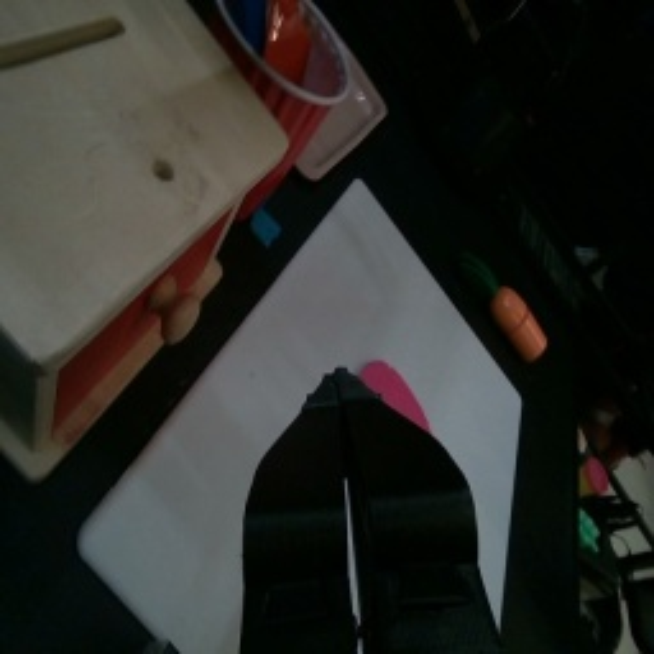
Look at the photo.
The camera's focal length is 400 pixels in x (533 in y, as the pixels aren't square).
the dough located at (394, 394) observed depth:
339 mm
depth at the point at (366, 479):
92 mm
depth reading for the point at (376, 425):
103 mm
